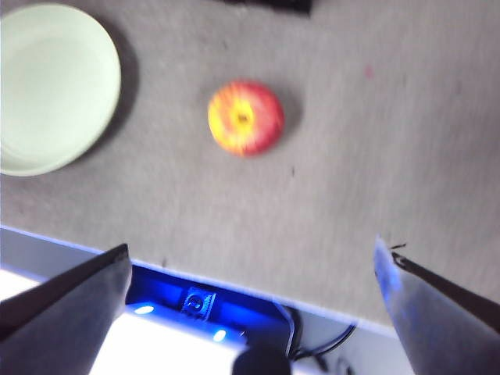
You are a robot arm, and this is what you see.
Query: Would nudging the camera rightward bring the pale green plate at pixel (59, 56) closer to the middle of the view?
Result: no
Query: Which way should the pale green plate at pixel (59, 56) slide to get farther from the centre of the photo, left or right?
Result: left
